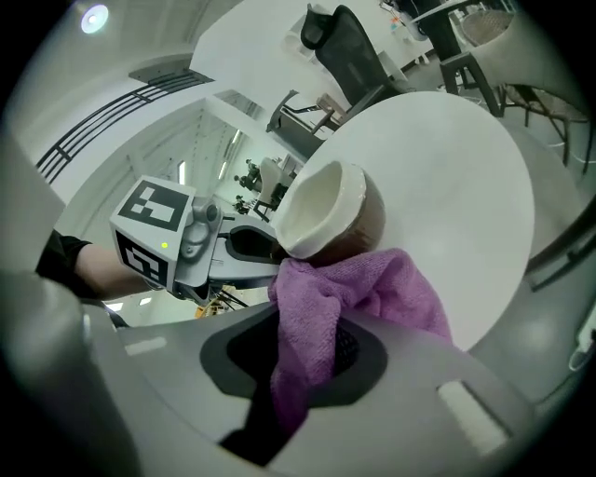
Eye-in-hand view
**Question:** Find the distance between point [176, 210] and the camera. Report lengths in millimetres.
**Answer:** 105 mm

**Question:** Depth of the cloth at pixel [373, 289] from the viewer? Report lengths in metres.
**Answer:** 0.099 m

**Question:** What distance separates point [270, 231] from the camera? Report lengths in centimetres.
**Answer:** 18.9 cm

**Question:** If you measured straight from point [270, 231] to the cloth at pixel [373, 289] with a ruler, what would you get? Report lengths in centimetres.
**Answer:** 14.0 cm

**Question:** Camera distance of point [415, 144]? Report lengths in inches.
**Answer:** 4.3 in

